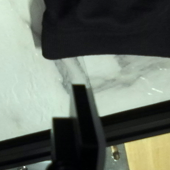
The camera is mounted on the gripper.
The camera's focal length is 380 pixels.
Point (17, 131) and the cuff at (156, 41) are 0.134 m apart.
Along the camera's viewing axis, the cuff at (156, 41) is 0.260 m out.
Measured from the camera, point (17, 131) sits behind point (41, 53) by 0.053 m.
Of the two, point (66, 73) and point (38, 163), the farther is point (38, 163).
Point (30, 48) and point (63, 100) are 0.057 m apart.
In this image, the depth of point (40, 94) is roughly 0.286 m.
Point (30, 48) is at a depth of 0.255 m.
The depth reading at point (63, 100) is 0.294 m.
